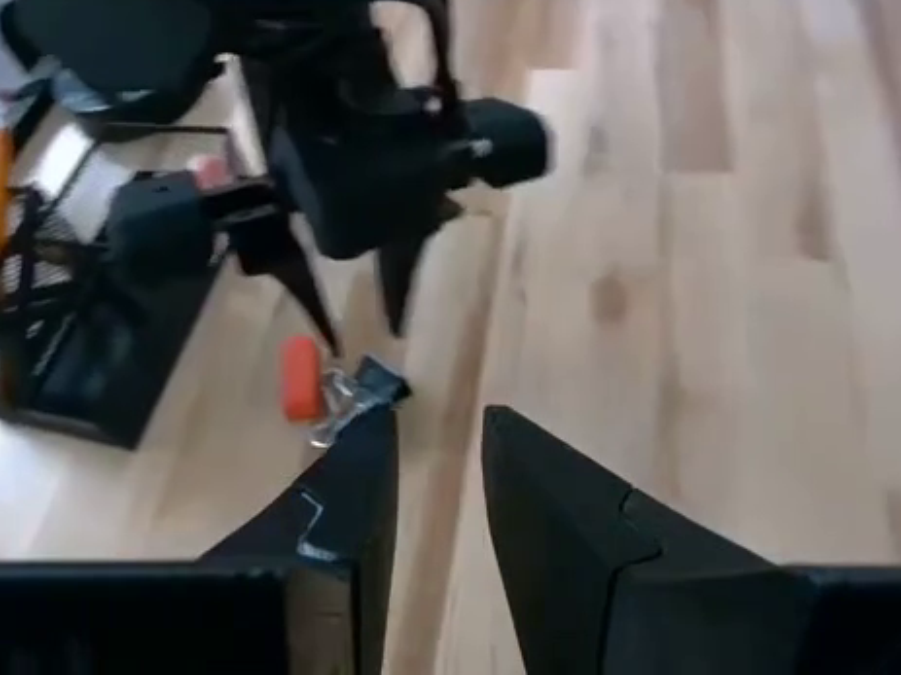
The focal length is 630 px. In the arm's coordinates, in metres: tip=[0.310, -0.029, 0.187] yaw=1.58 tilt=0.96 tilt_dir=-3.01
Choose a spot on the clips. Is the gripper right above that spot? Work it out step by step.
Clips: pixel (359, 388)
Spot straight below the gripper: (501, 626)
Offset right in the picture ≈ -0.063 m
Offset up in the picture ≈ 0.118 m
Picture right, in the arm's axes = (cos(yaw), sin(yaw)) = (cos(1.58), sin(1.58)) = (-0.009, 1.000)
Picture up, in the arm's axes = (-sin(yaw), cos(yaw)) = (-1.000, -0.009)
Move = offset right × picture right + offset up × picture up = -0.063 × (-0.009, 1.000) + 0.118 × (-1.000, -0.009) = (-0.117, -0.064) m
Target = tip + move = (0.310, -0.029) + (-0.117, -0.064) = (0.193, -0.093) m
Distance to move = √((-0.117)² + (-0.064)²) = 0.133 m
Lined up (within 0.02 m)? 0.133 ≥ 0.02, so no
